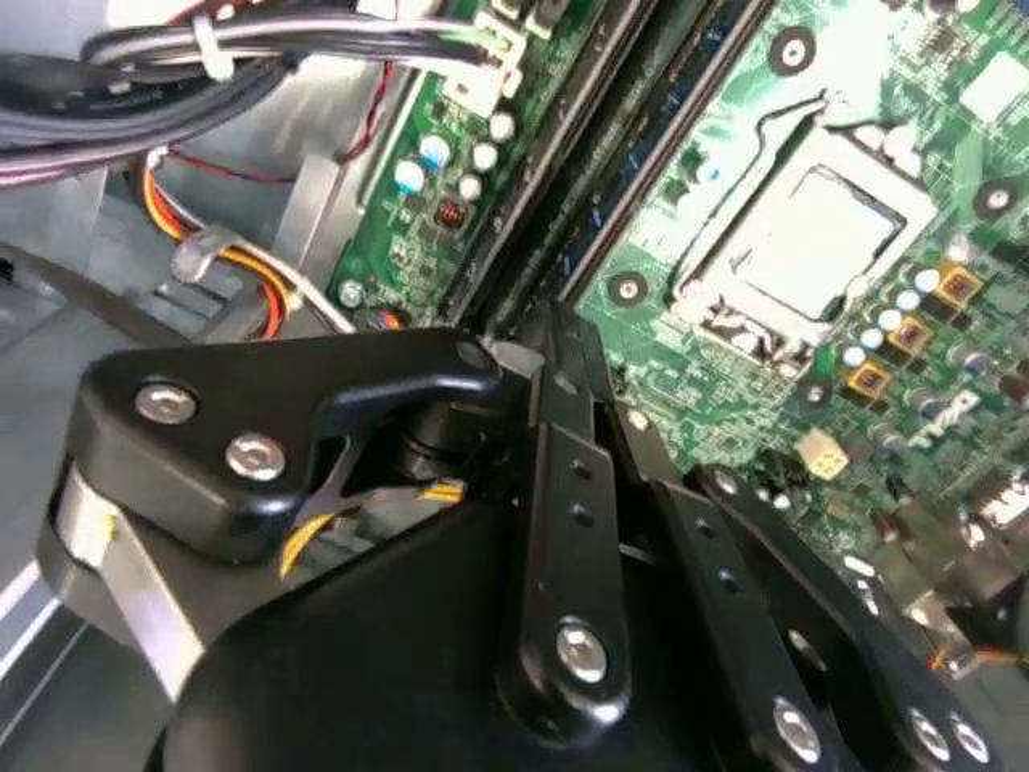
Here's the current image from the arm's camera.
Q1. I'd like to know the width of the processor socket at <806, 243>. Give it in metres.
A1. around 0.065 metres

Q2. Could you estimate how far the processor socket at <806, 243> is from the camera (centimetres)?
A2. around 18.2 centimetres

